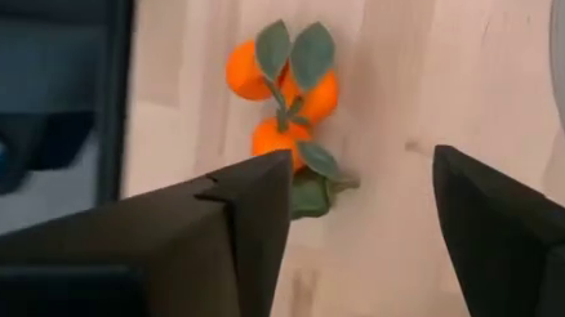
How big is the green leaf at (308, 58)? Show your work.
Real span ≈ 3.7 cm
Edge pixels: (293, 74), (330, 36)
Span in pixels = √((330 - 293)² + (74 - 36)²) = 53 px
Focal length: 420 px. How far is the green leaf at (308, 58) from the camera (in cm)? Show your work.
Distance = focal length × real span / span in pixels = 420 × 3.7 / 53 = 29.3 cm
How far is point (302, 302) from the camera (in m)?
0.361
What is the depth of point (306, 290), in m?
0.358
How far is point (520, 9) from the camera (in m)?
0.276
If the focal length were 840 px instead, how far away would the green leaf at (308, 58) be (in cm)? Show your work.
Distance = focal length × real span / span in pixels = 840 × 3.7 / 53 = 58.6 cm
